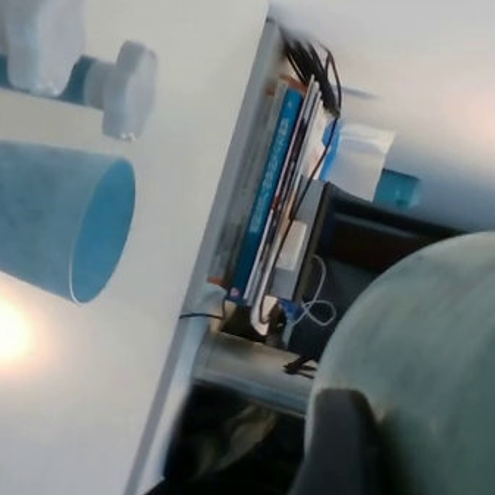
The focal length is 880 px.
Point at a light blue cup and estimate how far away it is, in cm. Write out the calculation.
Location: (38, 212)
Edges: (6, 272), (45, 147)
Size in the image = √((45 - 6)² + (272 - 147)²) = 131 px
True size ≈ 4.6 cm
Depth = focal length × true size / size in the image = 880 × 4.6 / 131 = 30.9 cm
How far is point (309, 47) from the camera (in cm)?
63.8
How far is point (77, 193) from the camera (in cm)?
30.4
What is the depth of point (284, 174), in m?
0.614
